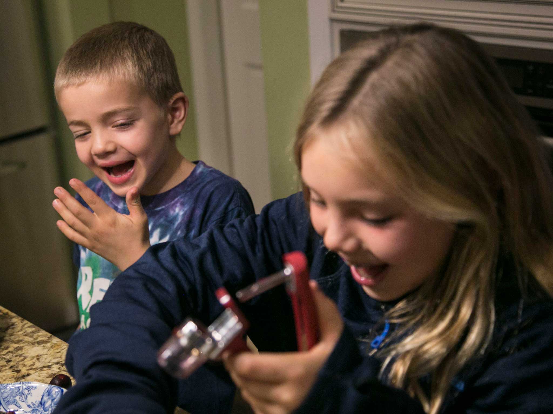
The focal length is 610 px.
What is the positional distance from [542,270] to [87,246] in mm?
662

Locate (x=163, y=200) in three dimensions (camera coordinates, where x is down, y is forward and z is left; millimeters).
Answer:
(-12, 1180, 217)

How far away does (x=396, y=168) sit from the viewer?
2.01 feet

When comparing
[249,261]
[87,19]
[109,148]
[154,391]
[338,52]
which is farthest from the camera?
[87,19]

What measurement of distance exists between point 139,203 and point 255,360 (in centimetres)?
55

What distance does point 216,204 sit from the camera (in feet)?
3.78

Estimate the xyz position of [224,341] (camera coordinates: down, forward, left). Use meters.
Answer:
(0.10, 0.44, 0.04)

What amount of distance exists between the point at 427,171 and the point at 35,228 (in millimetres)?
1969

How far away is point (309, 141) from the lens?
0.67 meters

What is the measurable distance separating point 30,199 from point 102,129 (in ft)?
4.28

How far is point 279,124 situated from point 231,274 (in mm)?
1325

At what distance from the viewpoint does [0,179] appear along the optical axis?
216cm

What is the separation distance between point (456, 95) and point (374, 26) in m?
1.11

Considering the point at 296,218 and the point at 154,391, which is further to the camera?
the point at 296,218

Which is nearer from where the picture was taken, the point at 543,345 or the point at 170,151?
the point at 543,345

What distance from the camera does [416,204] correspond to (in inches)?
24.2

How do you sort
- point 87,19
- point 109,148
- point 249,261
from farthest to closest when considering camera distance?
point 87,19 → point 109,148 → point 249,261

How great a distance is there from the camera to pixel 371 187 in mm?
610

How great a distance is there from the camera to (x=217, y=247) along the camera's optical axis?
847 mm

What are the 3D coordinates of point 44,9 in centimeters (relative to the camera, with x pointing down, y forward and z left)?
(-71, 220, 83)

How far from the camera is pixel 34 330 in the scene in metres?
0.95

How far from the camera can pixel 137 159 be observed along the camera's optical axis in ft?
3.68
